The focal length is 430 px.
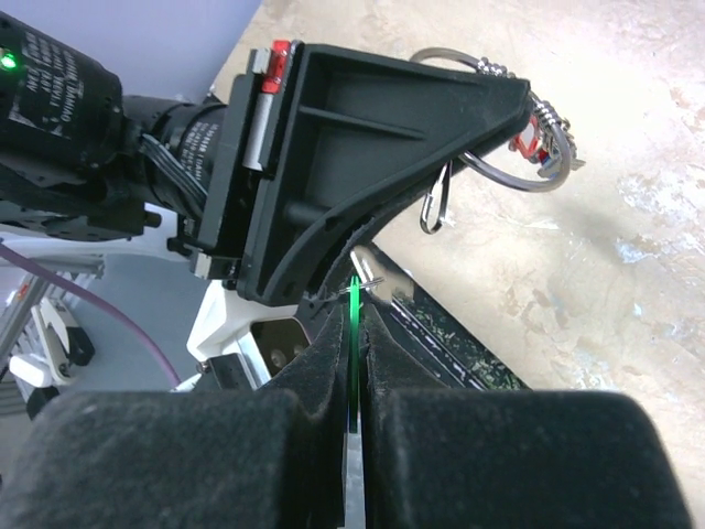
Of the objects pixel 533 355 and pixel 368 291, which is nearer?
pixel 533 355

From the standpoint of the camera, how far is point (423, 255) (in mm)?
442

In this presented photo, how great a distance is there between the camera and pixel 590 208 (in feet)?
1.225

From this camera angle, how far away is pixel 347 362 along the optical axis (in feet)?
0.314

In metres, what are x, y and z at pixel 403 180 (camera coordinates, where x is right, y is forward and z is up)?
(0.016, 0.156, 0.032)

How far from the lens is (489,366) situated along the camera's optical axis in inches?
16.07

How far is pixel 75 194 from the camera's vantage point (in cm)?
20.0

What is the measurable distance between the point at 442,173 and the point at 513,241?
265 millimetres

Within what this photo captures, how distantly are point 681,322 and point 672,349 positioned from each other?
23 millimetres

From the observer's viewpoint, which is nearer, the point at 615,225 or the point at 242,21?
the point at 615,225

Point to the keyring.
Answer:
(517,181)

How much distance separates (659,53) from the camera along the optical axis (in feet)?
1.181

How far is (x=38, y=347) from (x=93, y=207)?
69.1cm

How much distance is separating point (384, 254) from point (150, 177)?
0.969 ft

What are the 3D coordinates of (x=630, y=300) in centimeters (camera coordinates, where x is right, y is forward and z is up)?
(22.4, 35.3, -2.5)

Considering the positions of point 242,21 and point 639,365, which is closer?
point 639,365

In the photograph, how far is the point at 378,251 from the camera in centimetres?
46.9

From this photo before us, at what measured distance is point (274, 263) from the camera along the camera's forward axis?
0.170 meters
